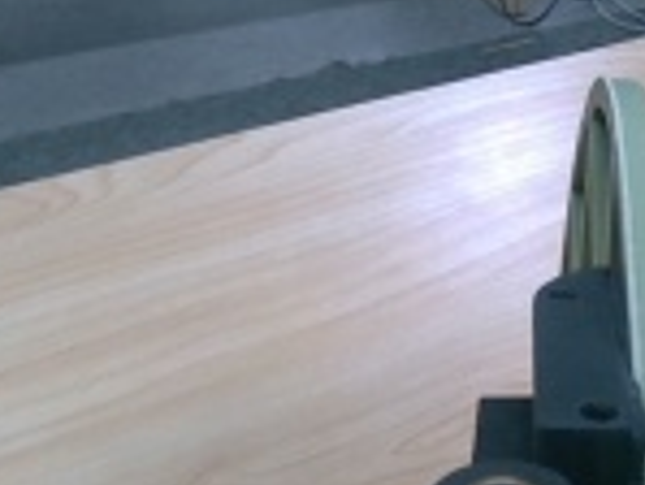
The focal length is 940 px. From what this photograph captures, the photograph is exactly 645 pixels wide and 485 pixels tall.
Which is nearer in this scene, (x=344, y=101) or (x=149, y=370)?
(x=149, y=370)

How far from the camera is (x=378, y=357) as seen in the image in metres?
0.33

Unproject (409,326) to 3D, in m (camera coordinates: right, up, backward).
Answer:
(0.032, -0.031, -0.344)

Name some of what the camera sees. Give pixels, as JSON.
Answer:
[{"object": "plate", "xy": [629, 184]}]

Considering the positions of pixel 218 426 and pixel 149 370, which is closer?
pixel 218 426

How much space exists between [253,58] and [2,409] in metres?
1.34

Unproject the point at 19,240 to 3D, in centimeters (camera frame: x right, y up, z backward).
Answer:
(-11.0, 0.0, -39.0)

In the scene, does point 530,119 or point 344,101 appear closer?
point 530,119

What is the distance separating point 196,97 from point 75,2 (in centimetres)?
37.6

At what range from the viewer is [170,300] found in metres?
0.36

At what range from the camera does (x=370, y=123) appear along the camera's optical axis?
1.456 ft

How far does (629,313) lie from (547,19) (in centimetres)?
169.7

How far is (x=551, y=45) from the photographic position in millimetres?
1617

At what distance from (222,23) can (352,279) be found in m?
1.41

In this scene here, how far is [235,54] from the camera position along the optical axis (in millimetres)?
1631

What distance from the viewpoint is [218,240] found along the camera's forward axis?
38.5 cm

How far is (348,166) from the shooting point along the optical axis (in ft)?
1.37

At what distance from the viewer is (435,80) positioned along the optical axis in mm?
1554
